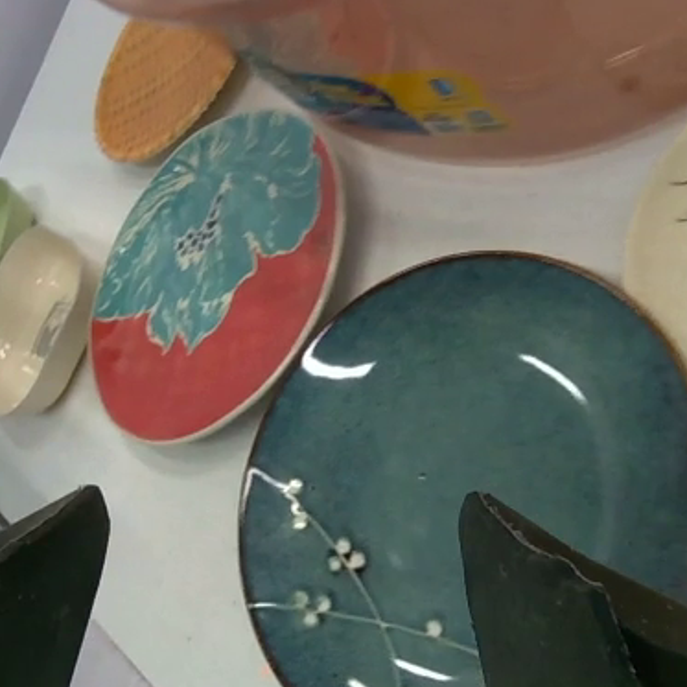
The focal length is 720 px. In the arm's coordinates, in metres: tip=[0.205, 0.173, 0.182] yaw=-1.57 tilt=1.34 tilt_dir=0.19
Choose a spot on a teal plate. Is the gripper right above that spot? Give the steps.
Teal plate: pixel (503, 374)
Spot straight below the gripper: (573, 599)
Gap right in the image ≈ -0.014 m
Gap up in the image ≈ 0.092 m
Image right, in the arm's axes = (cos(yaw), sin(yaw)) = (cos(-1.57), sin(-1.57)) = (0.001, -1.000)
Image up, in the arm's axes = (-sin(yaw), cos(yaw)) = (1.000, 0.001)
Move = gap right × image right + gap up × image up = -0.014 × (0.001, -1.000) + 0.092 × (1.000, 0.001) = (0.092, 0.014) m
Goal = tip + move = (0.205, 0.173) + (0.092, 0.014) = (0.297, 0.187) m
Distance to move = √(0.092² + 0.014²) = 0.093 m
Lined up (within 0.02 m)? 0.093 ≥ 0.02, so no
